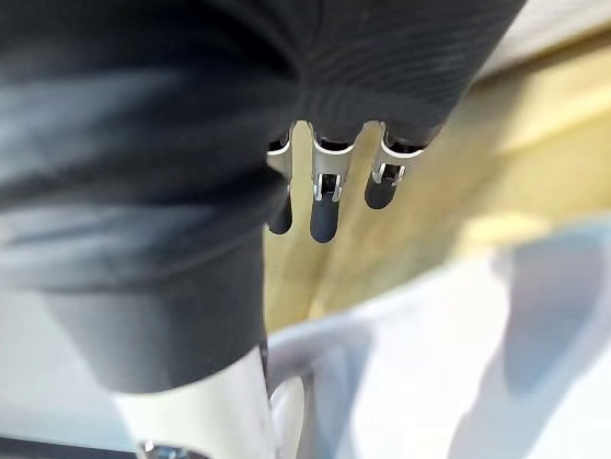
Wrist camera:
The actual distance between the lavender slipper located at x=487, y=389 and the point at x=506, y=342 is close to 2.2 cm.
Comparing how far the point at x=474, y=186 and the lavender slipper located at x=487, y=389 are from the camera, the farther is the point at x=474, y=186.
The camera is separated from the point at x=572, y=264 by 13.3 cm.
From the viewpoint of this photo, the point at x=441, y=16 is 5.5 cm away.
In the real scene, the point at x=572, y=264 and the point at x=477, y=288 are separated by 3.6 cm, point to point.
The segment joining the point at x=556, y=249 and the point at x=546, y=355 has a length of 4.4 cm.
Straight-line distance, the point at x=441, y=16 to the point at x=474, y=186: 12.9 cm.
